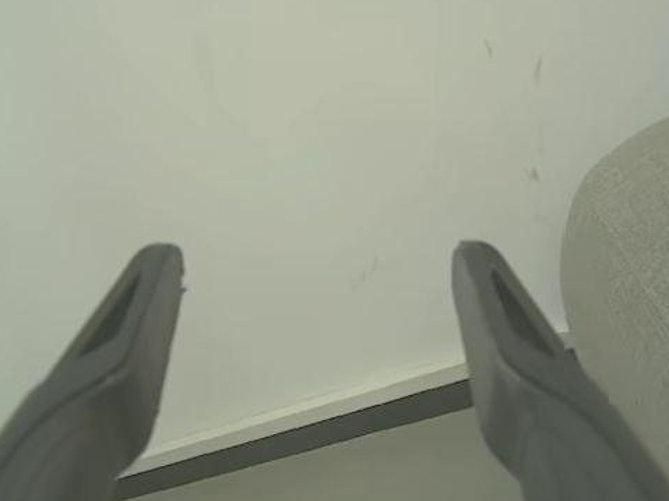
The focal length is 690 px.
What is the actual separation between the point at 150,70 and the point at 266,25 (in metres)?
0.116

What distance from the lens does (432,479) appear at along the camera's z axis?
2.392 ft

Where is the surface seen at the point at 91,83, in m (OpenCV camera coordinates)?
(-0.225, -0.155, 0.629)

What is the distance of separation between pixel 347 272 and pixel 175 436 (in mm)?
332

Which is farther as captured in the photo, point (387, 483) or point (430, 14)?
point (387, 483)

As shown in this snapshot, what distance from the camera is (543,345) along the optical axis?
0.090 meters

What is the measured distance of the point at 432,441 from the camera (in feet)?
2.522

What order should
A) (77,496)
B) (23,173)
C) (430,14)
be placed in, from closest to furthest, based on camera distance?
(77,496), (430,14), (23,173)

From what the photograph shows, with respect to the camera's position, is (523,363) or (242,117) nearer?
(523,363)

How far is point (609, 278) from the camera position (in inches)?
15.76

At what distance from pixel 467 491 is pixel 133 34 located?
0.547 metres

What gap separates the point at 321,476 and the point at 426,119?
43.6 centimetres

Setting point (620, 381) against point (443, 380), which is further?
point (443, 380)

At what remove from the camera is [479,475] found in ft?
2.324

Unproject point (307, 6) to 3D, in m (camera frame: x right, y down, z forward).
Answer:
(-0.023, -0.208, 0.577)

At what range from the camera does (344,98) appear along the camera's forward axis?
61.3 centimetres

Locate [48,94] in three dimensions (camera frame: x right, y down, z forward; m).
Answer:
(-0.269, -0.147, 0.639)

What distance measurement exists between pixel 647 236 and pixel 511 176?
26.4 cm

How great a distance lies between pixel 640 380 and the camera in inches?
13.69

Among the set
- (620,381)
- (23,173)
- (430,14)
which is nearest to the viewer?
(620,381)

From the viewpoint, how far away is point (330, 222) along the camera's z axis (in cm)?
67.8

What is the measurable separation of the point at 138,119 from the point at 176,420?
38.4 cm

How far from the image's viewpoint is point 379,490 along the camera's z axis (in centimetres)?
74.9
